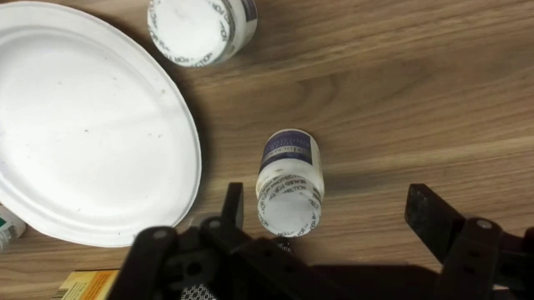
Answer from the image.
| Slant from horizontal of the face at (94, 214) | 30° |
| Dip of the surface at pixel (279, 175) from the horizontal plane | 75° |
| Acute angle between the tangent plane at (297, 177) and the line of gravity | 16° |
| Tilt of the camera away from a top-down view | 27° |
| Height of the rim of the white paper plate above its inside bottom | 20mm |
